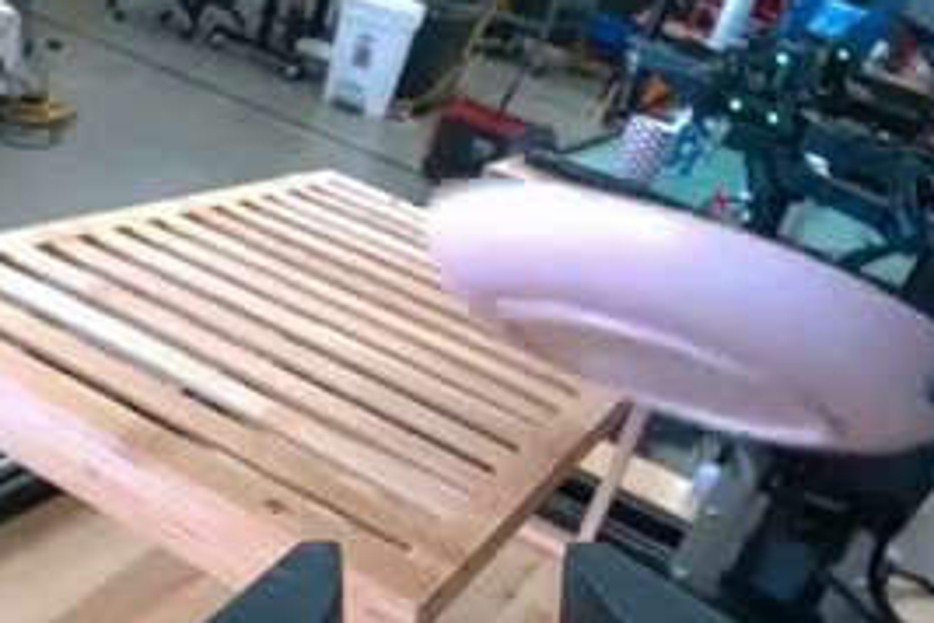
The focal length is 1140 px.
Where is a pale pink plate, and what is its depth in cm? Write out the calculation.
Position in the image: (694, 316)
Edge pixels: (430, 236), (924, 390)
Apparent size = √((924 − 430)² + (390 − 236)²) = 517 px
Real size ≈ 15.1 cm
Distance = focal length × real size ÷ apparent size = 1140 × 15.1 ÷ 517 = 33.3 cm
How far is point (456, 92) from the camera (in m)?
5.14
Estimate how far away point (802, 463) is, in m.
0.66
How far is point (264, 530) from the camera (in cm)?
34.5
